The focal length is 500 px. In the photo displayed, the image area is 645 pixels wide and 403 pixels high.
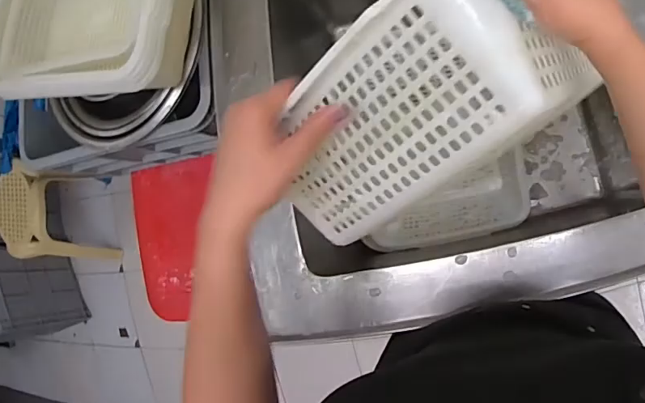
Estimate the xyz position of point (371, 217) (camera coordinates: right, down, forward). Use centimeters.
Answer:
(4.3, 1.3, 44.0)

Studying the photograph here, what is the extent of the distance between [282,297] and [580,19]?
22.08 inches

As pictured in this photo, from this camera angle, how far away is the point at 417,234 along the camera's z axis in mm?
939

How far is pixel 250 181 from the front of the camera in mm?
391

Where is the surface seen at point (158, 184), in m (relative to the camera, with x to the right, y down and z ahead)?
(-0.389, -0.022, 1.133)

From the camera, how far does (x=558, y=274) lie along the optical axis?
606 millimetres

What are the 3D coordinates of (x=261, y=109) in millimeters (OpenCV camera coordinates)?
(-49, -70, 392)

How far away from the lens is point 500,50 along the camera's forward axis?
0.994 feet

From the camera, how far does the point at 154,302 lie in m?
1.141

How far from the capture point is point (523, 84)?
1.013 ft

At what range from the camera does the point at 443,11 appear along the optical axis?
0.307 metres

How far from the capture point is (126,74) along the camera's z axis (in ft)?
1.867

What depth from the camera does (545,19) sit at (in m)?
0.286
